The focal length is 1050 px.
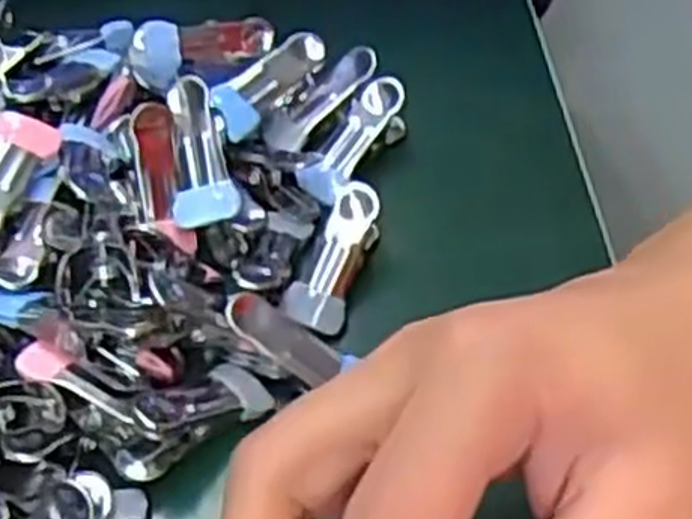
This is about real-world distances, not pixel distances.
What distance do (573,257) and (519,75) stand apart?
0.291ft

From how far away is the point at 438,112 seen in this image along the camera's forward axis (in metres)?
0.415

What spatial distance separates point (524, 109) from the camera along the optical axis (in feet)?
1.360

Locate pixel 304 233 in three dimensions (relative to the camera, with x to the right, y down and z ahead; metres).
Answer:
(-0.015, -0.009, 0.366)

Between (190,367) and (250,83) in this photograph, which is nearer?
(190,367)

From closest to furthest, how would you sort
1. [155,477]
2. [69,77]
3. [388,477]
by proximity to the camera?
[388,477], [155,477], [69,77]

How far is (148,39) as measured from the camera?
39.8cm

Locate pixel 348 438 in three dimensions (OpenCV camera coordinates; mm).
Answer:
(0, 38, 223)

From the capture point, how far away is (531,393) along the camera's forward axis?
21.0 centimetres

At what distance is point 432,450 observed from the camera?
0.663 feet

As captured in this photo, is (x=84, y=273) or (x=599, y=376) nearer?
(x=599, y=376)

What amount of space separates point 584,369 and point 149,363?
0.150 meters

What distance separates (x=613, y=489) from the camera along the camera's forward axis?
0.213m

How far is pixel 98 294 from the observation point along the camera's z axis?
12.59 inches

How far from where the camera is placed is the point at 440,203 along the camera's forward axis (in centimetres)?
38.7

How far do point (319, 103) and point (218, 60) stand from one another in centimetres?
4.3

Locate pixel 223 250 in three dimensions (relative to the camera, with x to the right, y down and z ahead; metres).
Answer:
(-0.043, -0.003, 0.365)

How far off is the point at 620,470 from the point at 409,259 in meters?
0.167

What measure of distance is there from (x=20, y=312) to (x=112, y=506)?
0.208ft

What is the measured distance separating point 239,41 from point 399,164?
0.078 meters

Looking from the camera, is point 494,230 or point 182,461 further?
point 494,230

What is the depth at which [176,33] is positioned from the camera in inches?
15.49

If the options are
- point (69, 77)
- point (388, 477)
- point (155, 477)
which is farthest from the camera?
point (69, 77)
